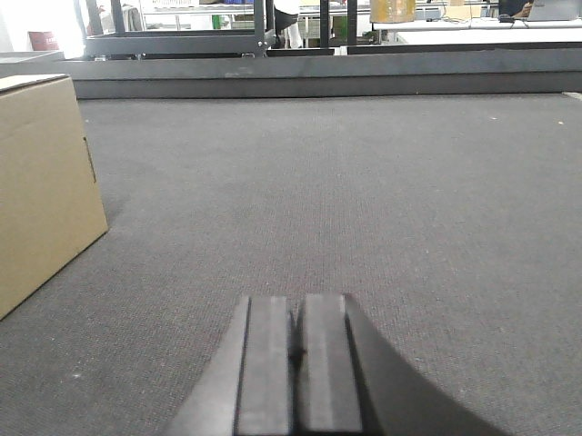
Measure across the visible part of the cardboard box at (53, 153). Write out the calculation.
Actual span ≈ 17.0 cm
Endpoints: (53, 74), (53, 274)
Span in the image = 274 - 74 = 200 px
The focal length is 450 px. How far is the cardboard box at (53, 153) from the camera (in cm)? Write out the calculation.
Distance from the camera = focal length · actual span / span in the image = 450 · 17.0 / 200 = 38.2 cm
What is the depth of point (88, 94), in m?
1.001
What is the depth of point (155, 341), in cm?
31.4
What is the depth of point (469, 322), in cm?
31.7
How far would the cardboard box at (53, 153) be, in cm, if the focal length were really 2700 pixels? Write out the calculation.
Distance from the camera = focal length · actual span / span in the image = 2700 · 17.0 / 200 = 229.5 cm
